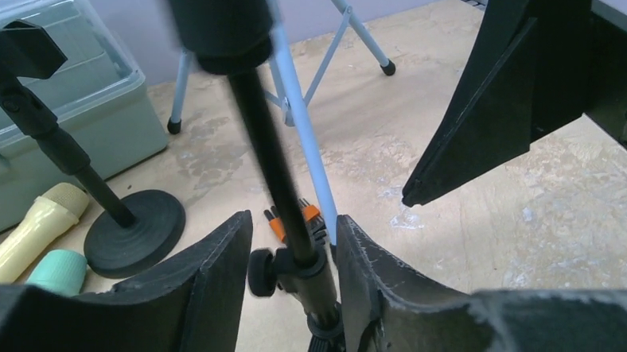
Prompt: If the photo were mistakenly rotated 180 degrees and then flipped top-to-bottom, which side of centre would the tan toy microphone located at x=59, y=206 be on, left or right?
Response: right

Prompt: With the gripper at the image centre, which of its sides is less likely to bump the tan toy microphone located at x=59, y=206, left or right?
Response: right

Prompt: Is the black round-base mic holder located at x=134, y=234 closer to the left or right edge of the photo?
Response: left

